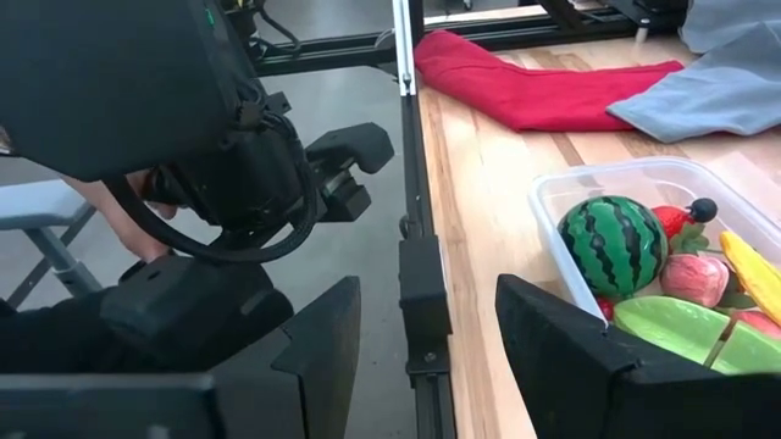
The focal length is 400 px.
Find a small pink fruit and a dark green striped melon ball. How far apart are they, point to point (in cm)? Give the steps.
Small pink fruit: at (696, 274), depth ≈ 21.0 cm
Dark green striped melon ball: at (611, 231), depth ≈ 21.7 cm
Offset across the image ≈ 4.8 cm
Depth offset = 21.7 - 21.0 = 0.7 cm
Straight-line distance = √(offset across the image² + depth offset²) = √(4.8² + 0.7²) = 4.9 cm
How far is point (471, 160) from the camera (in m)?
0.379
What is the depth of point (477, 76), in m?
0.454
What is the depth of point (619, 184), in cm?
27.2
